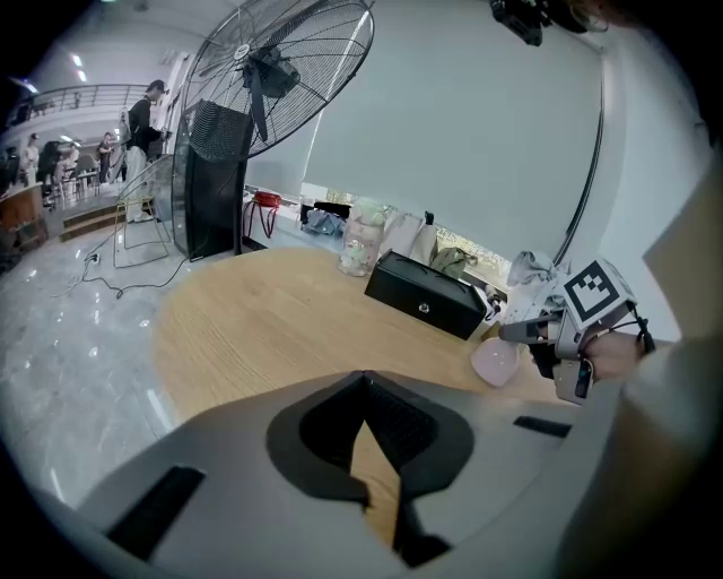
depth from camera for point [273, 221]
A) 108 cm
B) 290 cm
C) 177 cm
A)
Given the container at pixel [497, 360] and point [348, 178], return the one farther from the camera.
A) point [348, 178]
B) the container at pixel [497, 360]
A)
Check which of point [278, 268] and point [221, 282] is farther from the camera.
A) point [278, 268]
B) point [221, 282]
A)
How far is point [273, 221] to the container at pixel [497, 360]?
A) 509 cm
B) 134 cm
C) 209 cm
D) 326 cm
B)
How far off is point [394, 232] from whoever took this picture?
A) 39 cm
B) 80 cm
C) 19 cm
B)
